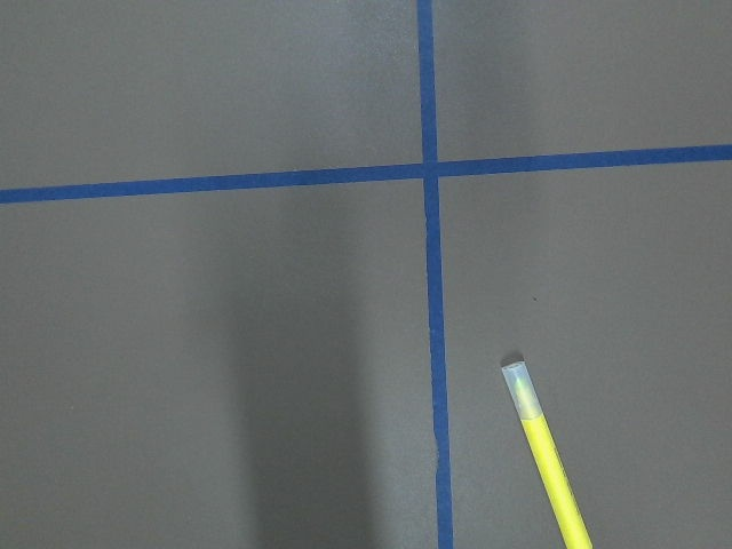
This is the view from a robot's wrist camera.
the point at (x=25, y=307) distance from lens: 38.9 centimeters
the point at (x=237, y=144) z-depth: 37.3 centimeters
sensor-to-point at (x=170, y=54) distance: 37.7 centimeters
